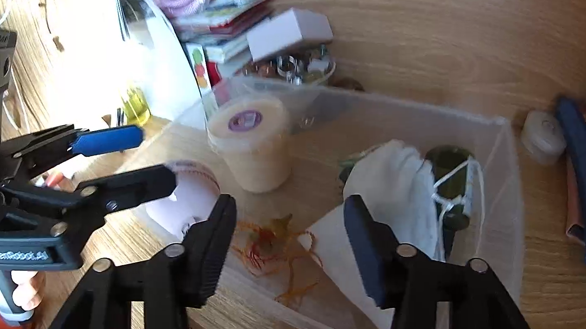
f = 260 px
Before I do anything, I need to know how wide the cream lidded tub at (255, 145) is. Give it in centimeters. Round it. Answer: Approximately 6 cm
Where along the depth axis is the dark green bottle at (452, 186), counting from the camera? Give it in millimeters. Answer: Approximately 134 mm
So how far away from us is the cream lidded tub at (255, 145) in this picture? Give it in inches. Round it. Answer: Approximately 7 in
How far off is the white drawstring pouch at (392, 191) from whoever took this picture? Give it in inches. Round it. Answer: Approximately 5 in
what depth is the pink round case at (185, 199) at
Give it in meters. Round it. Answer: Approximately 0.17 m
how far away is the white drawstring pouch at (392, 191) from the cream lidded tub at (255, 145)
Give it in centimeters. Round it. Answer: Approximately 10 cm
